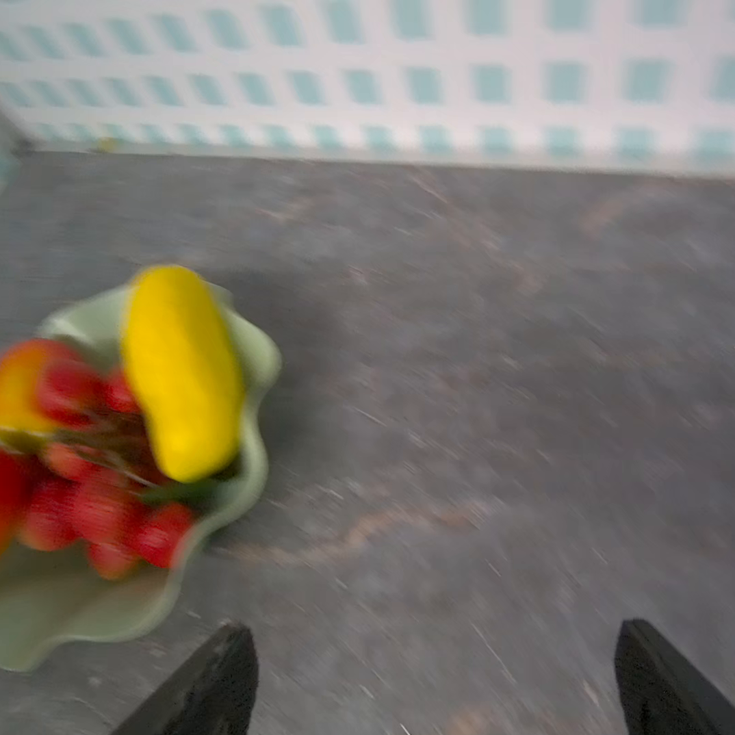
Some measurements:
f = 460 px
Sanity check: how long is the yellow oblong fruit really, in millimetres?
122 millimetres
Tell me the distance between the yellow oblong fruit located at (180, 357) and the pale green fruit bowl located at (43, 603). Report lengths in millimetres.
159 millimetres
